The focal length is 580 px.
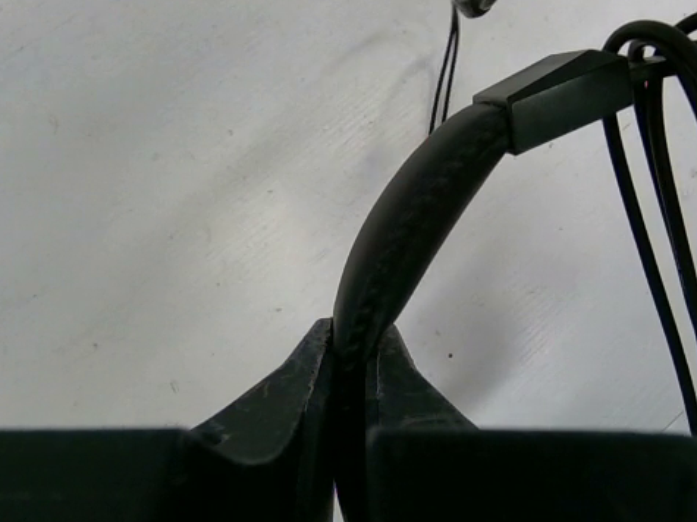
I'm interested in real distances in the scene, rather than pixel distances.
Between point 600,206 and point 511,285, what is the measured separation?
7.4cm

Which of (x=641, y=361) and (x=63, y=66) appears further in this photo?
(x=641, y=361)

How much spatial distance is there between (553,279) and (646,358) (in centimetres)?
7.6

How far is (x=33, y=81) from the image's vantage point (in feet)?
1.01

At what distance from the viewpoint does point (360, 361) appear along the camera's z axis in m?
0.12

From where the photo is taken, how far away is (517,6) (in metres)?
0.34

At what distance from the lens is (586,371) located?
330 millimetres

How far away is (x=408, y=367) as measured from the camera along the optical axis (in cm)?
10.6

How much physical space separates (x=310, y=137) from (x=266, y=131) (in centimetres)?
2.4

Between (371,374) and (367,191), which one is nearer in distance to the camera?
(371,374)

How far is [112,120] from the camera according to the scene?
310 mm

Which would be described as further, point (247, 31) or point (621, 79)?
point (247, 31)

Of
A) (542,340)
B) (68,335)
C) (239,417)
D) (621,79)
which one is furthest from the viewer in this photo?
(542,340)

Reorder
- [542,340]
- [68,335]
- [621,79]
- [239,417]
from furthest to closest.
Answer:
[542,340], [68,335], [621,79], [239,417]

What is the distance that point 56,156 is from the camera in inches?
12.06

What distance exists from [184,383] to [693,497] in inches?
11.84

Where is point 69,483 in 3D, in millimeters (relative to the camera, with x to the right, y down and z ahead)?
(-15, 12, 32)

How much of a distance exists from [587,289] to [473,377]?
0.09 metres

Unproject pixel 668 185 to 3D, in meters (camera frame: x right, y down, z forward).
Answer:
(0.076, -0.018, 0.132)

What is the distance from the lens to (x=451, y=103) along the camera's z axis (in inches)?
13.02

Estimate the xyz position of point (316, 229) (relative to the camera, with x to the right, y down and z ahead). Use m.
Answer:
(-0.017, -0.017, 0.318)

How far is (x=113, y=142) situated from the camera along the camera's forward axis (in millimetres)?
310

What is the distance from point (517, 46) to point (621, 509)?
350 millimetres
